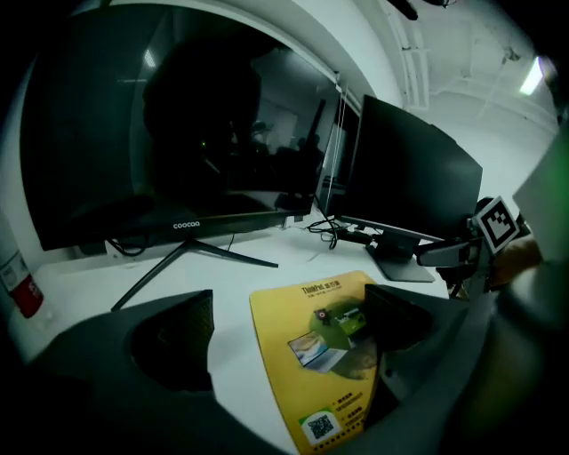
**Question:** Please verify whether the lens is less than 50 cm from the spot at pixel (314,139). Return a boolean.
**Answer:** true

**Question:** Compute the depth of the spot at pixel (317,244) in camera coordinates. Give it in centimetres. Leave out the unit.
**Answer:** 42.3

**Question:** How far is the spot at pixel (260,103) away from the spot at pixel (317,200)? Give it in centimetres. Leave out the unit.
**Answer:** 26.6

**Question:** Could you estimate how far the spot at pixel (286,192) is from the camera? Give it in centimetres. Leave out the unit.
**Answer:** 29.4

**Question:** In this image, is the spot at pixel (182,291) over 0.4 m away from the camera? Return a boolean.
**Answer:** false

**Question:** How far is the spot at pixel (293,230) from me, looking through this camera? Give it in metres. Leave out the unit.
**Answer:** 0.498

